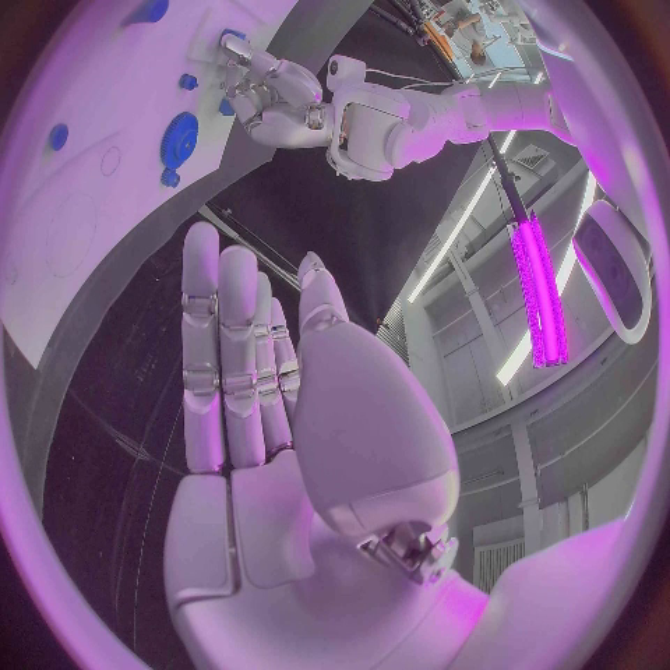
The point at (186,187): less than 10 cm from camera? Format: JSON
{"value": false}

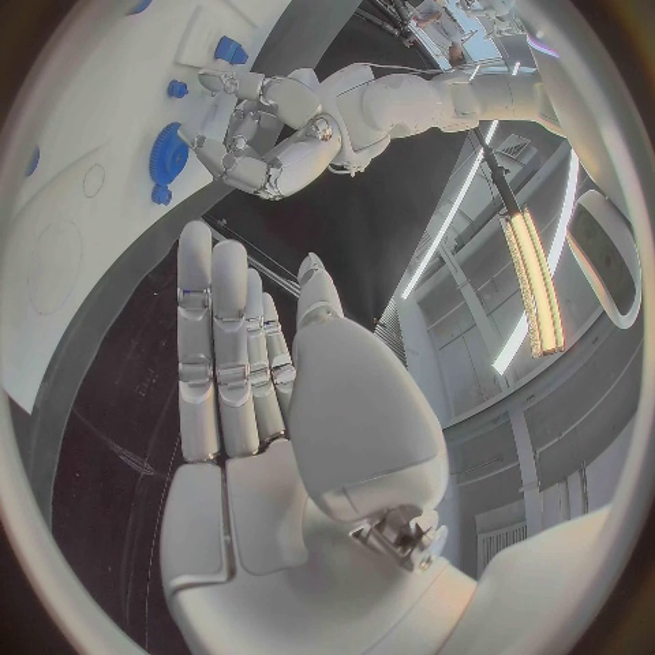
The point at (280,219): less than 200 cm from camera? Format: JSON
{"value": true}

